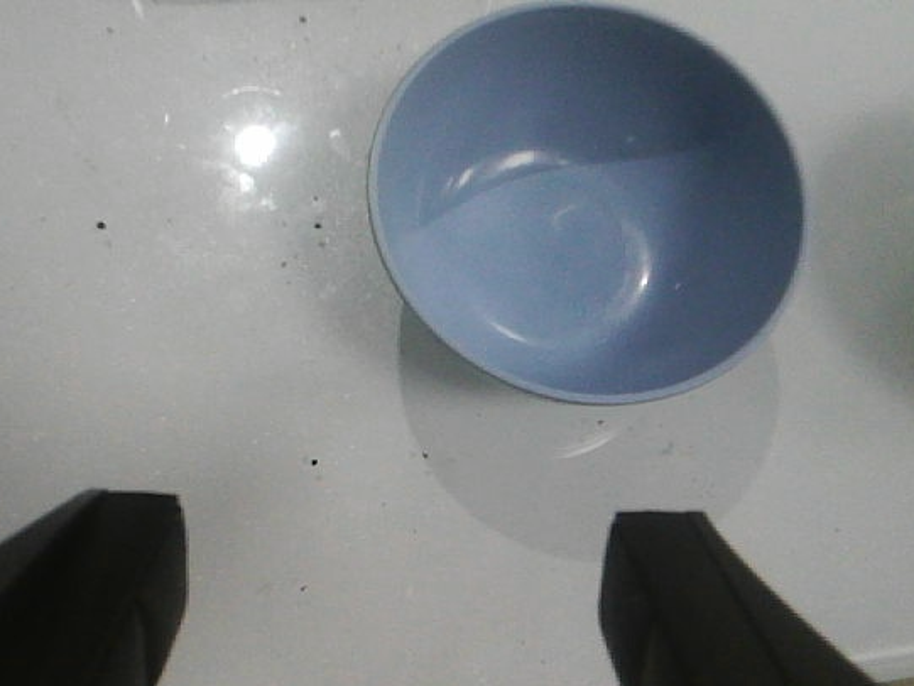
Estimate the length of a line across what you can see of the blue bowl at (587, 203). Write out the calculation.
True size ~ 13.3 cm
Edges: (388, 103), (781, 300)
Size in pixels = sqrt((781 - 388)**2 + (300 - 103)**2) = 440 px
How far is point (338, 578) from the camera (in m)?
0.271
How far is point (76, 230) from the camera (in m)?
0.300
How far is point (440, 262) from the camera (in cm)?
29.7
